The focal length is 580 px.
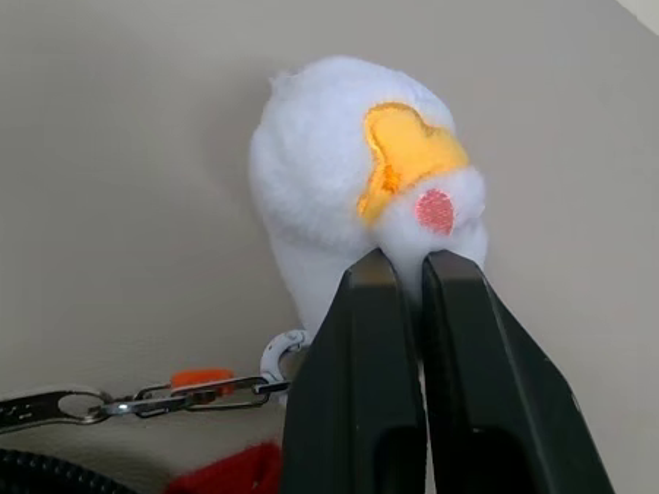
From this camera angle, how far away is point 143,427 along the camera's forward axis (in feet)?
0.36

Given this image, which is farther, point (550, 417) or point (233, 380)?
point (233, 380)

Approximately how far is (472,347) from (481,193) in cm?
4.1

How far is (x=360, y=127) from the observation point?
10.1cm

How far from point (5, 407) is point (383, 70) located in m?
0.09

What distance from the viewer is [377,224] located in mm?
96

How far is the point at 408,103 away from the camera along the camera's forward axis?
10.7cm

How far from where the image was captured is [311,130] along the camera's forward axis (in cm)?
10.2

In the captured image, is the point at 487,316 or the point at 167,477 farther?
the point at 167,477

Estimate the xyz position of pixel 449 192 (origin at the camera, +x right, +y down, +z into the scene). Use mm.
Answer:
(20, -9, 96)

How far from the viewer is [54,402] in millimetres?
107

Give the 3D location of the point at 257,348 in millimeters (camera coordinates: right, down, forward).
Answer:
(-15, 22, 126)

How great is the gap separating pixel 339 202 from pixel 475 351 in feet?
0.13

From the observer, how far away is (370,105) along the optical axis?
104 millimetres

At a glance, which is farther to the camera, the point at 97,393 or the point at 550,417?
the point at 97,393

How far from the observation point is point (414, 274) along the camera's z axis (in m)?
0.09

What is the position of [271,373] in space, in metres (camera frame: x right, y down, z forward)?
(-0.012, 0.026, 0.119)

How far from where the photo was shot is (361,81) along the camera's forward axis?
10.9 cm

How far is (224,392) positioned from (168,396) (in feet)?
0.04

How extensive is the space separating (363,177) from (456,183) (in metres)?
0.02
